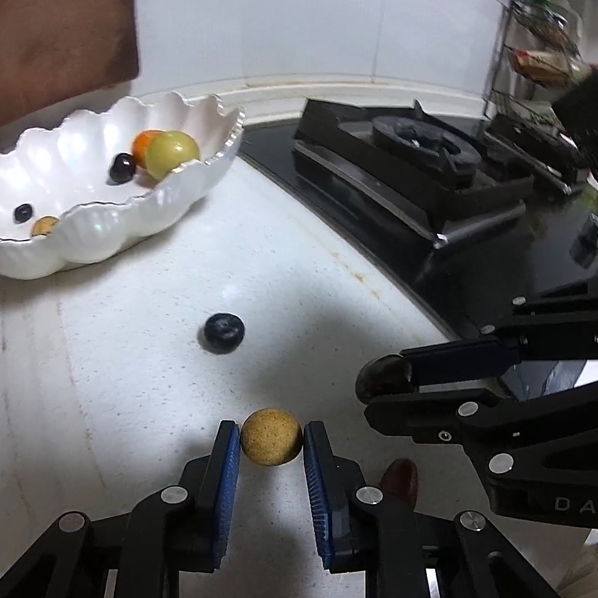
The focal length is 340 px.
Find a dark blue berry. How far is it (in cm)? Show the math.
Pixel: (223, 330)
Endpoints: (202, 333), (244, 333)
Size in the image = 244 − 202 = 42 px
Real size ≈ 2.2 cm
Distance from the camera = focal length × real size ÷ size in the image = 340 × 2.2 ÷ 42 = 17.8 cm
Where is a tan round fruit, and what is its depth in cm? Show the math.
Pixel: (269, 433)
Endpoints: (271, 408), (271, 465)
Size in the image = 465 − 408 = 57 px
Real size ≈ 2.1 cm
Distance from the camera = focal length × real size ÷ size in the image = 340 × 2.1 ÷ 57 = 12.5 cm
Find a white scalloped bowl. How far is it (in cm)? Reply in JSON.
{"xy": [58, 168], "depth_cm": 28.9}
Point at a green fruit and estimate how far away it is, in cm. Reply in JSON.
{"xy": [170, 148], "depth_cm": 24.2}
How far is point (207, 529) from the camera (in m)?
0.071
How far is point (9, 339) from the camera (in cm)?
18.4
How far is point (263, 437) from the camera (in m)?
0.116
